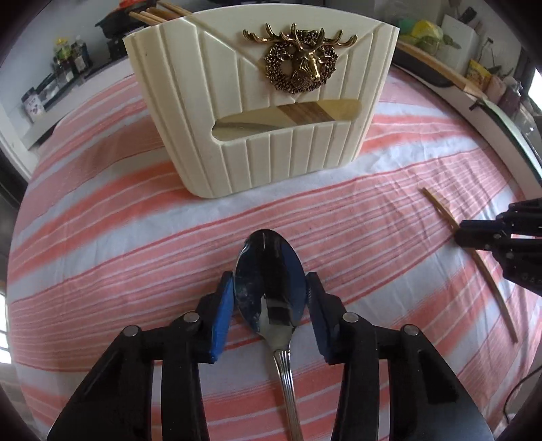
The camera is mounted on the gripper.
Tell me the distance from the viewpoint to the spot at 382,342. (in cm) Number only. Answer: 6.5
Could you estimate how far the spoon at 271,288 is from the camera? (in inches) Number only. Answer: 4.1
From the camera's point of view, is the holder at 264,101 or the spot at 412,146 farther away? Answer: spot at 412,146
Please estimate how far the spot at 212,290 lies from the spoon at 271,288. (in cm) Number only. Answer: 3.9
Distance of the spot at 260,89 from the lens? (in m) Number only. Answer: 0.086
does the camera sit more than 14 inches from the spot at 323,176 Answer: No.
